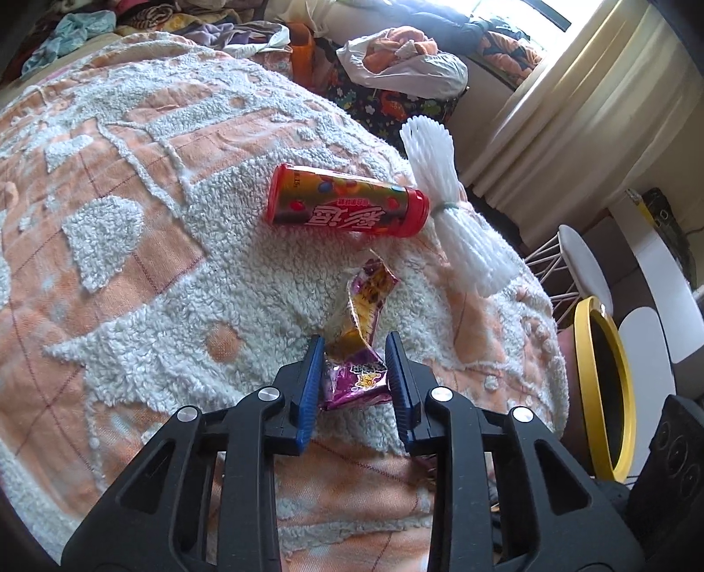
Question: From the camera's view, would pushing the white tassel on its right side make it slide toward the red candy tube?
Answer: yes

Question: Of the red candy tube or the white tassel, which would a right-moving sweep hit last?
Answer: the white tassel

